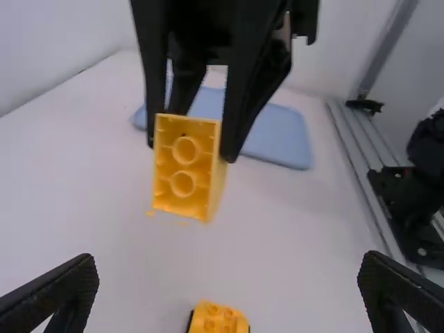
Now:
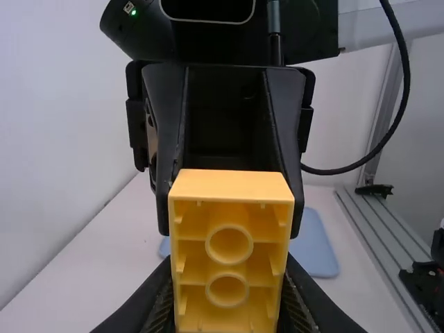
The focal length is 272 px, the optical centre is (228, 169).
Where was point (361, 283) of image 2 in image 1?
[329, 178]
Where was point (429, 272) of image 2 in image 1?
[395, 175]
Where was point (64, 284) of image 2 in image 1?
[29, 132]
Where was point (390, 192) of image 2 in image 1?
[379, 110]
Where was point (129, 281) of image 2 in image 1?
[98, 140]
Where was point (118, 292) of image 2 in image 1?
[86, 148]
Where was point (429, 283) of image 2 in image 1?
[393, 181]
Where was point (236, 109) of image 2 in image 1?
moved
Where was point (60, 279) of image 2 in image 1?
[25, 128]
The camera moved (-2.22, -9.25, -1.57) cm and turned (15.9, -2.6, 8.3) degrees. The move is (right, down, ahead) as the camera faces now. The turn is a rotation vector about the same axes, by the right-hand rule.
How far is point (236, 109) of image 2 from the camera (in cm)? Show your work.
Match in image 1: it moved, so can't triangulate
Depth ≈ 14.0 cm
